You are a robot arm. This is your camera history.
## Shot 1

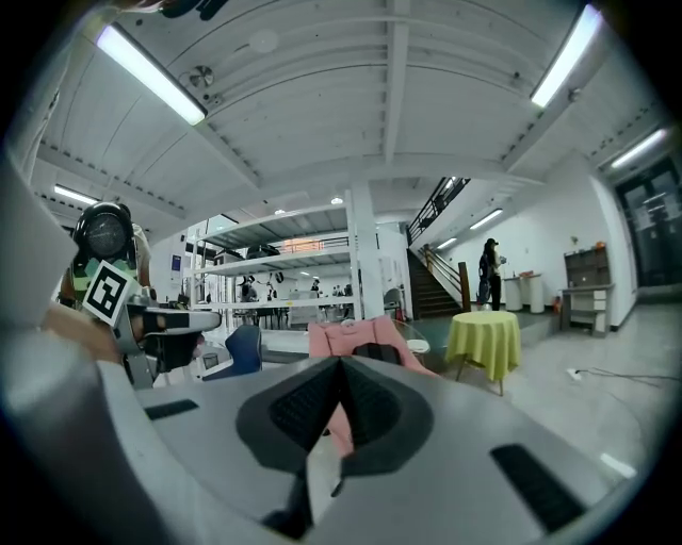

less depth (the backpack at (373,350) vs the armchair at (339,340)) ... The backpack
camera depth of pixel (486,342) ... 0.97 m
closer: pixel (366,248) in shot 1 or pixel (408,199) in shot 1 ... Pixel (366,248) in shot 1
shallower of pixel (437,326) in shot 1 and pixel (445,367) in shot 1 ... Pixel (445,367) in shot 1
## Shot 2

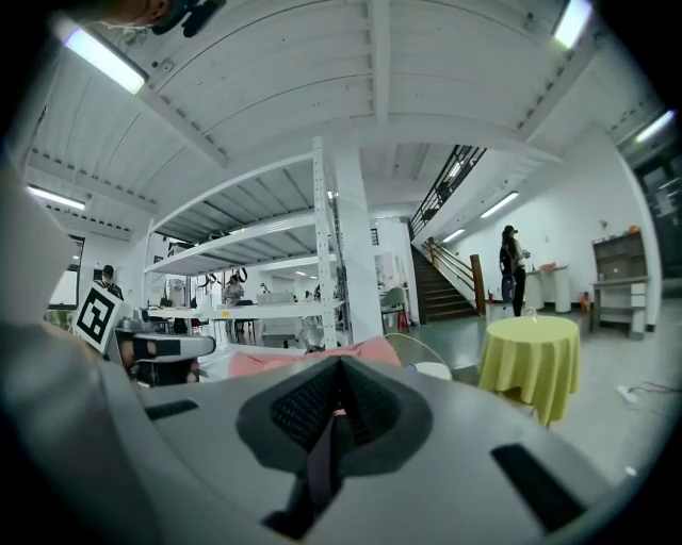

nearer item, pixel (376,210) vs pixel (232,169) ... Pixel (232,169)
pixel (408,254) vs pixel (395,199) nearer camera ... Pixel (408,254)
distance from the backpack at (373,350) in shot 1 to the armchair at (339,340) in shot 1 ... 0.28 m
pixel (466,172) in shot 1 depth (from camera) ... 1.76 m
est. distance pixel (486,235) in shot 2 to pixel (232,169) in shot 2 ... 5.41 m
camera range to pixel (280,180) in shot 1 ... 2.06 m
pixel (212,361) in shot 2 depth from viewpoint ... 0.90 m
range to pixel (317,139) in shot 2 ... 0.79 m
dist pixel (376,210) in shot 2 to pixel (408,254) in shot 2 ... 4.80 m
